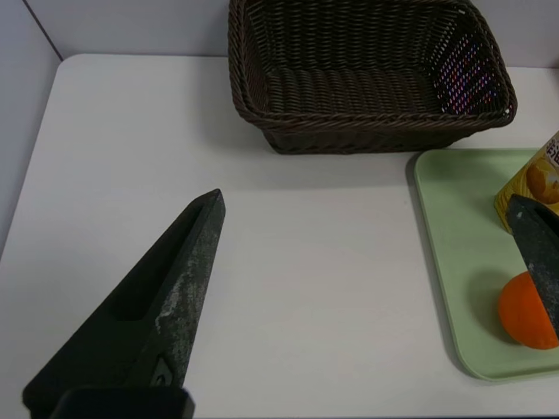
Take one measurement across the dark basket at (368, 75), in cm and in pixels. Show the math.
Real span ≈ 29.8 cm
Edges: (230, 76), (508, 76)
Apparent span = 508 − 230 = 278 px
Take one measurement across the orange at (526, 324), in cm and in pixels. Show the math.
Real span ≈ 6.4 cm
Edges: (508, 282), (538, 349)
Apparent span = √((538 − 508)² + (349 − 282)²) = 73 px
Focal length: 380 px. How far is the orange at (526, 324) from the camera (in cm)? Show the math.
Depth = focal length × real span ÷ apparent span = 380 × 6.4 ÷ 73 = 33.3 cm
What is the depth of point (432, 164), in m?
0.469
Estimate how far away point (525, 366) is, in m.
0.373
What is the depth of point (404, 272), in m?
0.403
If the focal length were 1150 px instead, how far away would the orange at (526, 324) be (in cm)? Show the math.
Depth = focal length × real span ÷ apparent span = 1150 × 6.4 ÷ 73 = 100.8 cm
